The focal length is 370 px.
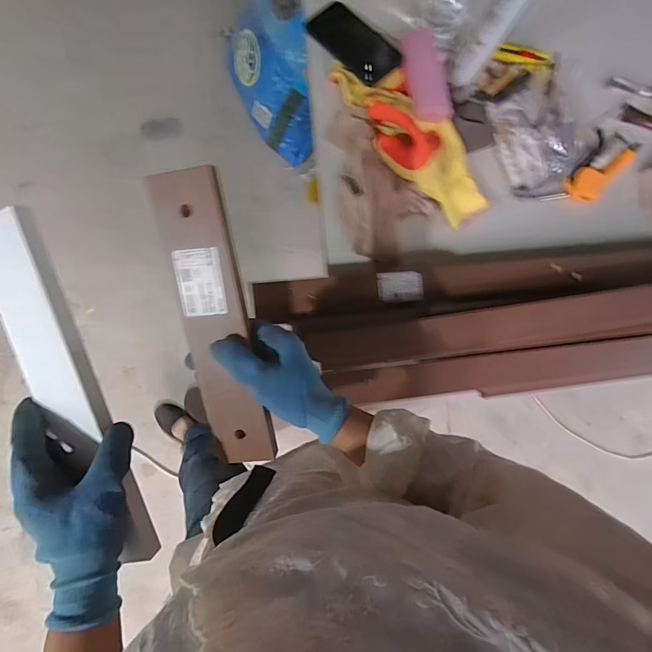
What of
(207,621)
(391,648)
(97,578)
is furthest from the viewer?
(97,578)

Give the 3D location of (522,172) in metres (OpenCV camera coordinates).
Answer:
(0.333, -0.261, 0.632)

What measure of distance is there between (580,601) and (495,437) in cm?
139.5

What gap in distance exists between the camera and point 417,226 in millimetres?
619

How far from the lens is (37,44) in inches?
60.86

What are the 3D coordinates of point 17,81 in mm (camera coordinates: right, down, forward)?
(-1272, -1008, 1541)

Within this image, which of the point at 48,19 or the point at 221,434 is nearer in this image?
the point at 221,434

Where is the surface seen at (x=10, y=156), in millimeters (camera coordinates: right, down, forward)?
(-1202, -645, 1423)

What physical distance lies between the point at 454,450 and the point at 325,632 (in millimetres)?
213

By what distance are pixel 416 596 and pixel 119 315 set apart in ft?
4.810

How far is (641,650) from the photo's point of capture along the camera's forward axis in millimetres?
148

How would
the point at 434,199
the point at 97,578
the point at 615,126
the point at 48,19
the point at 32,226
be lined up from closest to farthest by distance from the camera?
the point at 97,578 → the point at 32,226 → the point at 434,199 → the point at 615,126 → the point at 48,19

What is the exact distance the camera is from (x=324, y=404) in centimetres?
36.1

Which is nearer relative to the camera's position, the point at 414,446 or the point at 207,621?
the point at 207,621

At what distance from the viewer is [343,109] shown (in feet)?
1.974

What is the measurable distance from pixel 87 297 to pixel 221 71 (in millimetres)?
989

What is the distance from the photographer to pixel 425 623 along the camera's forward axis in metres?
0.185

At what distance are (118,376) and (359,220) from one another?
117.1 cm

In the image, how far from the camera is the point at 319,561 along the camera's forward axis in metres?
0.238

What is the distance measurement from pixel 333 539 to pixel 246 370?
15.0 cm

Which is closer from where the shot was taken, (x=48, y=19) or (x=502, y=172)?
(x=502, y=172)

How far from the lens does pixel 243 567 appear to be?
0.862ft

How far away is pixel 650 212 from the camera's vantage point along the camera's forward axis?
0.692 metres
